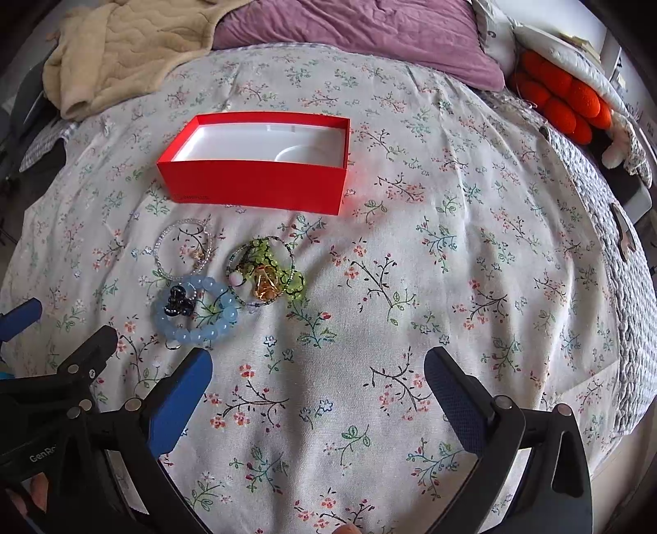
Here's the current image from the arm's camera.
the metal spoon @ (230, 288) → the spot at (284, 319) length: Not in this picture.
